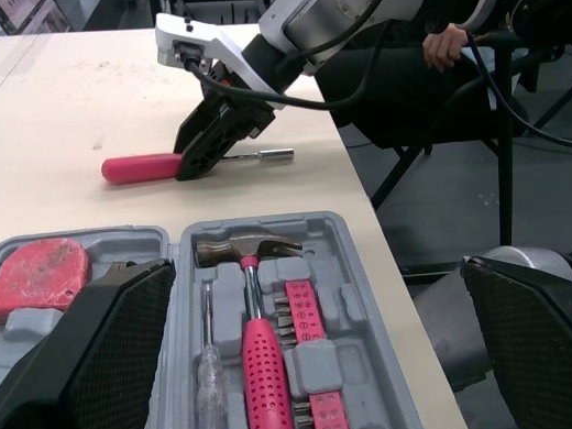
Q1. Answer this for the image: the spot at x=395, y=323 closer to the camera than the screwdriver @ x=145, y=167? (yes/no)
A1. yes

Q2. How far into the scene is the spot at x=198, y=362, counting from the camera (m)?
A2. 0.238 metres

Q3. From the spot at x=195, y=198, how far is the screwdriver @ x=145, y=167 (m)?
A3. 0.055 metres

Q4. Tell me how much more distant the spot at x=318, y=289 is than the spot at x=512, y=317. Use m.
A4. 0.194 metres

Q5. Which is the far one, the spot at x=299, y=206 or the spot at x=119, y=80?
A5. the spot at x=119, y=80

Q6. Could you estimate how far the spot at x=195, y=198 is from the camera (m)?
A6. 0.366 metres

